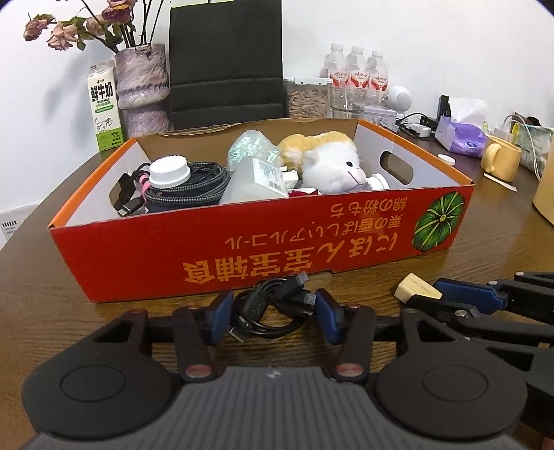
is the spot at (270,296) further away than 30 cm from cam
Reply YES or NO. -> NO
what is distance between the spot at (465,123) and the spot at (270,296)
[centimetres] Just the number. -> 68.7
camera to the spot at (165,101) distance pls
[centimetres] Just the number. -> 53.3
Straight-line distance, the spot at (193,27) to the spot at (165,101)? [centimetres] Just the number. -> 19.8
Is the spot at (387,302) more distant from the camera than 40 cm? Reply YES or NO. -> NO
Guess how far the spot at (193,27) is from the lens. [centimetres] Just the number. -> 42.2
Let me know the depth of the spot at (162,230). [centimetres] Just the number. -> 13.7
